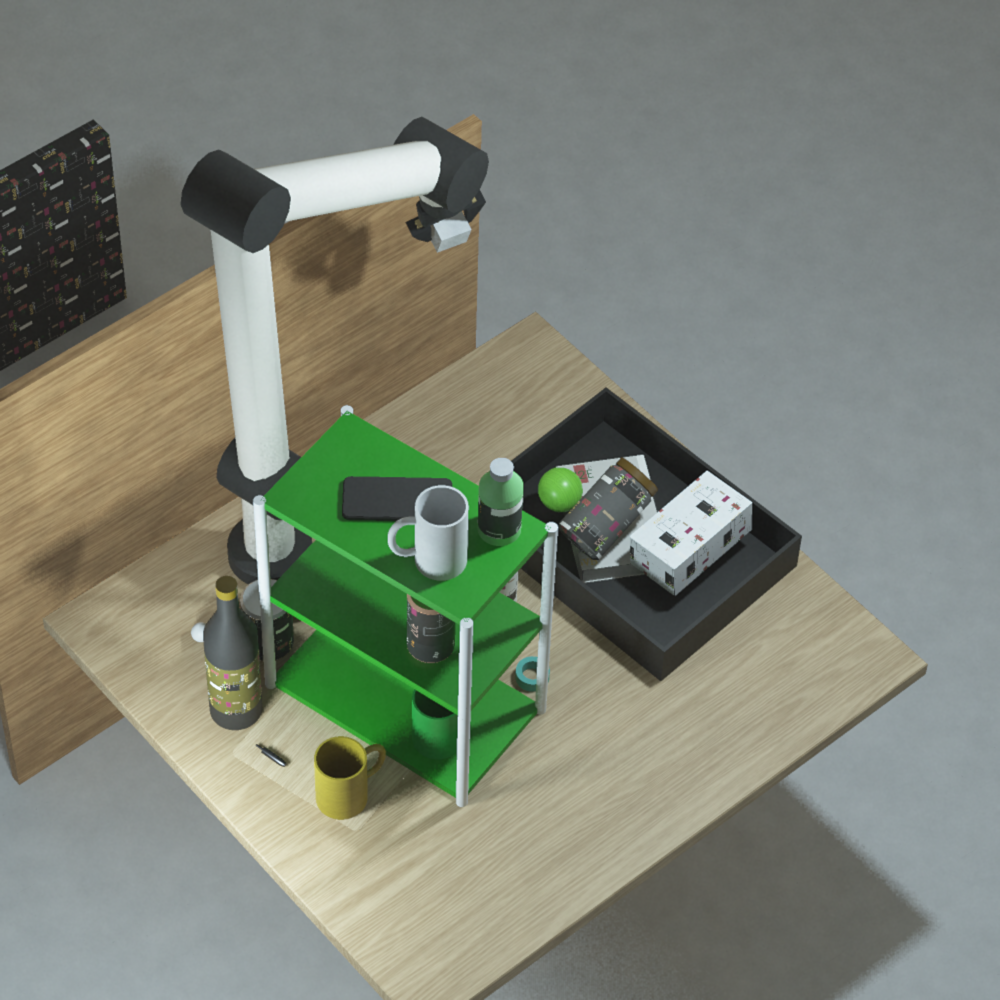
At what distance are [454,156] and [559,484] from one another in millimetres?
586

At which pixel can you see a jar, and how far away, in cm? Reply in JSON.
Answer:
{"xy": [608, 509], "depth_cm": 449.5}

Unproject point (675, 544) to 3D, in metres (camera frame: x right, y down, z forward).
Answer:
(0.256, 0.065, 4.490)

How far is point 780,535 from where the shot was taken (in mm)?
4575

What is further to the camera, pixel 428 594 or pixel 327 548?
pixel 327 548

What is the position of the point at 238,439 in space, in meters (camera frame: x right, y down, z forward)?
(-0.369, -0.085, 4.333)

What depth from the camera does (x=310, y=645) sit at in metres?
4.476

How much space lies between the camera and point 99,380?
4.504m

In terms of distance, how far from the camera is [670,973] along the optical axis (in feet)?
16.047

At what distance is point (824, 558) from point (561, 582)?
3.316ft

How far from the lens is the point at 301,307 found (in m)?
4.738

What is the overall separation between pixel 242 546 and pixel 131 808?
2.300 feet

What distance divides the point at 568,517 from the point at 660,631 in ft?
0.707

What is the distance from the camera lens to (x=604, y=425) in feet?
15.606

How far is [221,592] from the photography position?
417.6 centimetres

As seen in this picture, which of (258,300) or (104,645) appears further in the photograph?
(104,645)

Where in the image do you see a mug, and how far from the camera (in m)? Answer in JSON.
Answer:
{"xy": [343, 776], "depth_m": 4.350}

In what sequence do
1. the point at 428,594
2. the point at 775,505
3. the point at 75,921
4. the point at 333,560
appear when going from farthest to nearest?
the point at 775,505 > the point at 75,921 > the point at 333,560 > the point at 428,594

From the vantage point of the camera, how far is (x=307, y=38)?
243.27 inches
